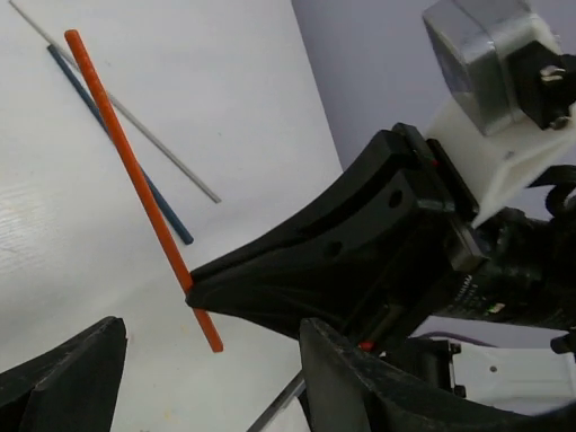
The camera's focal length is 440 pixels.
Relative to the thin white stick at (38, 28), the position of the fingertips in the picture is lower.
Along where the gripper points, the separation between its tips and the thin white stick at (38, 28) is 0.256 m.
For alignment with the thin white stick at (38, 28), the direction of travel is left.
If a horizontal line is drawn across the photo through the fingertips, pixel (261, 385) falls below it.
